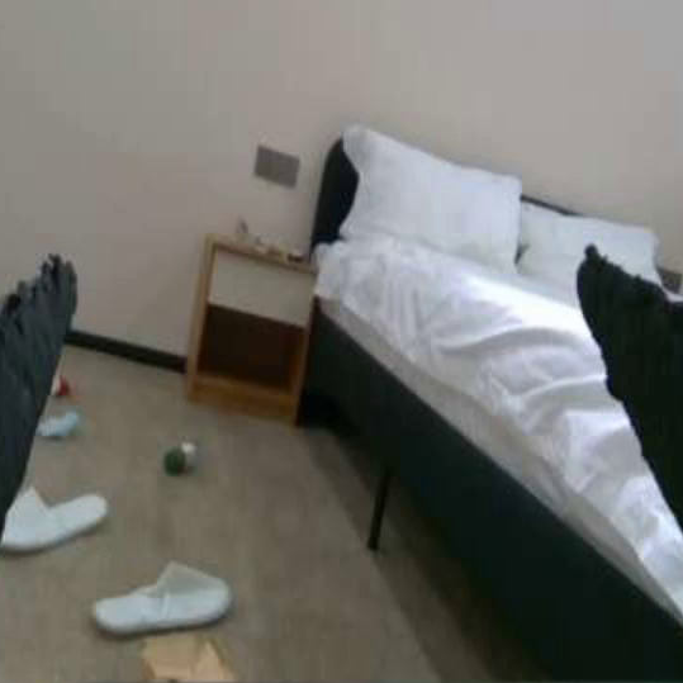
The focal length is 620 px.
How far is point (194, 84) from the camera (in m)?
2.398
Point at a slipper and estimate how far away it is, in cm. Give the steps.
Pixel: (188, 598)
Opposite edges: (94, 605), (229, 588)
Span in the image = sqrt((229 - 94)^2 + (605 - 588)^2) = 136 px
Physical span ≈ 24.8 cm
Depth = focal length * physical span / span in the image = 620 * 24.8 / 136 = 113.1 cm
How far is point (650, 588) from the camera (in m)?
0.753
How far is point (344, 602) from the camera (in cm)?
129.9
